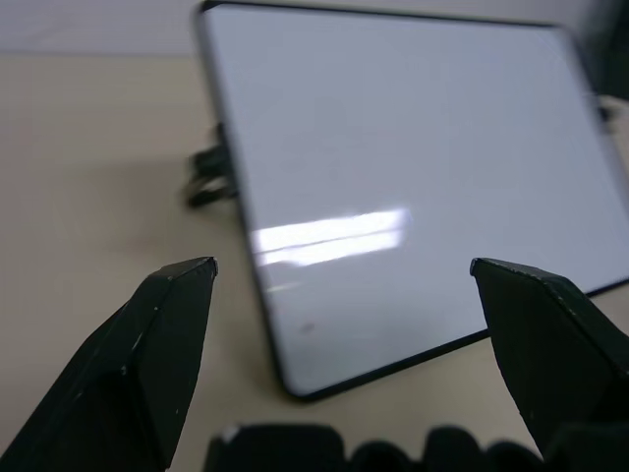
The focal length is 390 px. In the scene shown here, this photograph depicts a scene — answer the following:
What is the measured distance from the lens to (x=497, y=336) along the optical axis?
0.296ft

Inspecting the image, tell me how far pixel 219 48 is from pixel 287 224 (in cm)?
9.6

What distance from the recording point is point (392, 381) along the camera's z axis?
0.594 feet

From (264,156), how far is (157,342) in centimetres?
13.4

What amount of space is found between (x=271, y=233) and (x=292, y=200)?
2.0 cm

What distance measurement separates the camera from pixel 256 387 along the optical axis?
170 mm

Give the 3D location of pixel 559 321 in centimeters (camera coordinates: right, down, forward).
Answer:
(4.4, 1.5, 6.9)

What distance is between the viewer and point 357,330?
17.8 centimetres

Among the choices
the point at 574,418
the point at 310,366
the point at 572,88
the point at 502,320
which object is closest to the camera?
the point at 574,418

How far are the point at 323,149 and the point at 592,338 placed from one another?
156 mm

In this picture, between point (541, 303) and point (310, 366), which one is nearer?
point (541, 303)

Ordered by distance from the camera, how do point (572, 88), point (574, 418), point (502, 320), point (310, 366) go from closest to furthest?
point (574, 418)
point (502, 320)
point (310, 366)
point (572, 88)

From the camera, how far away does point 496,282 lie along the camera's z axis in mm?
91

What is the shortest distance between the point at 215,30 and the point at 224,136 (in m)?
0.059

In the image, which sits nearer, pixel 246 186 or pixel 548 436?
pixel 548 436

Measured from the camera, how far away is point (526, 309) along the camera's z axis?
7.9cm

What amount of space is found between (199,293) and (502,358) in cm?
7.1

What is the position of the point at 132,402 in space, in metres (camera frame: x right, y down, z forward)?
(-0.029, 0.026, 0.061)

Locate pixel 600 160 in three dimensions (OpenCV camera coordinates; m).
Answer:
(0.218, -0.059, 0.291)

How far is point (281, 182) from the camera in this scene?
188 mm

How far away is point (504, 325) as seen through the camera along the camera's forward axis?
8.7 centimetres

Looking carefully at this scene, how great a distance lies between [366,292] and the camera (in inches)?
7.32

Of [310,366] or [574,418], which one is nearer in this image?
[574,418]
